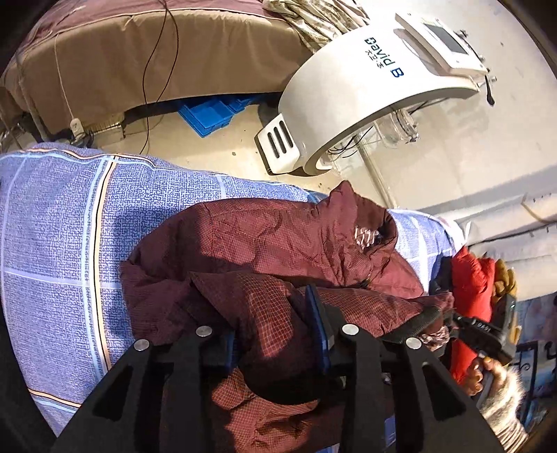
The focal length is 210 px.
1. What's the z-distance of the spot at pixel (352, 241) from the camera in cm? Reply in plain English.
The depth of the spot at pixel (352, 241) is 25.9 cm.
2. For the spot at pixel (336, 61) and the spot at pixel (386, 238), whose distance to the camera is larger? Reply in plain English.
Of the spot at pixel (336, 61) and the spot at pixel (386, 238), the more remote from the camera is the spot at pixel (336, 61).
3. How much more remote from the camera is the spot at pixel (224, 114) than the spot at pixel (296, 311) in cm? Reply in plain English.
The distance from the camera to the spot at pixel (224, 114) exceeds that to the spot at pixel (296, 311) by 83.2 cm.
